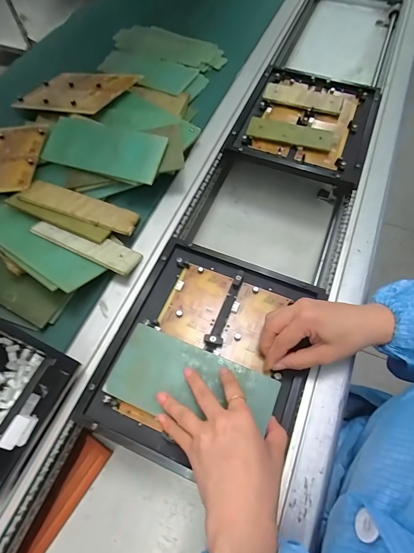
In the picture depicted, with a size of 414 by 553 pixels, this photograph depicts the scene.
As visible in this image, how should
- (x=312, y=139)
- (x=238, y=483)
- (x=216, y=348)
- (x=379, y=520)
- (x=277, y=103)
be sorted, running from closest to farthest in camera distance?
1. (x=379, y=520)
2. (x=238, y=483)
3. (x=216, y=348)
4. (x=312, y=139)
5. (x=277, y=103)

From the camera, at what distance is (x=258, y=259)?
59.9 centimetres

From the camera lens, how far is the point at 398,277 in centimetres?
124.0

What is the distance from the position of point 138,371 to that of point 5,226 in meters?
0.268

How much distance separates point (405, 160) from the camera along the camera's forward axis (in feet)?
4.197

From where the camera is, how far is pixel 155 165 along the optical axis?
0.466m

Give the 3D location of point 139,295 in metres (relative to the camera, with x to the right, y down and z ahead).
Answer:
(-0.092, 0.026, 0.437)

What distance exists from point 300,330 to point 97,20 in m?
0.831

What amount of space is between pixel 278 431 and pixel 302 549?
108mm

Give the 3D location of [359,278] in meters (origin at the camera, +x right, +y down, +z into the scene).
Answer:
(0.203, 0.003, 0.430)

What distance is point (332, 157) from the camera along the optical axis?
0.537 m

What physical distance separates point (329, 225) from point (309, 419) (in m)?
0.367

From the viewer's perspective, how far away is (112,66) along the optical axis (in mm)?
673

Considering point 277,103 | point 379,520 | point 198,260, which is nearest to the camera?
point 379,520

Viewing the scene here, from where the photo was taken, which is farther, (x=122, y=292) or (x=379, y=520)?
(x=122, y=292)

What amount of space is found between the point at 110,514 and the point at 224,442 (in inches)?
9.90

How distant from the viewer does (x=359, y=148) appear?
1.963 feet

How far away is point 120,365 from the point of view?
1.254ft

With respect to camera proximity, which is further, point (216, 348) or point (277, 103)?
point (277, 103)

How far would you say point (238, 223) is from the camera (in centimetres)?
62.9

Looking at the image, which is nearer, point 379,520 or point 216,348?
point 379,520

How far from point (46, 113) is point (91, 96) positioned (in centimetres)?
8.5

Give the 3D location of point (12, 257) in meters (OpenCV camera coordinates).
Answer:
(-0.245, -0.024, 0.407)
